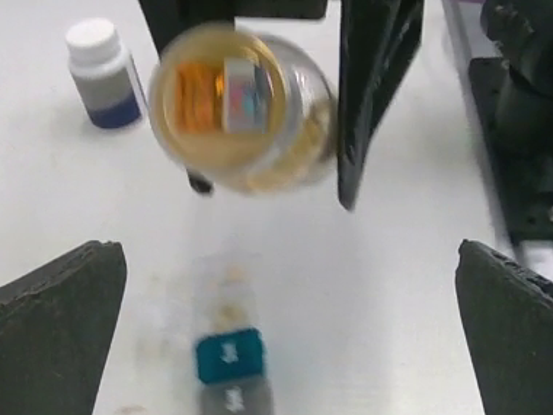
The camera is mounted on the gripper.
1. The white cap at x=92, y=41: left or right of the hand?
left
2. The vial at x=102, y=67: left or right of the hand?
left
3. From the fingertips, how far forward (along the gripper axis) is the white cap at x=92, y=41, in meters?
0.277 meters
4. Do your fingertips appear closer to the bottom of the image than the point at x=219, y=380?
no
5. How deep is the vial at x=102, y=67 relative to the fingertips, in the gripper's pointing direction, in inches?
10.6 inches
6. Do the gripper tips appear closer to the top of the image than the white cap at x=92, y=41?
no
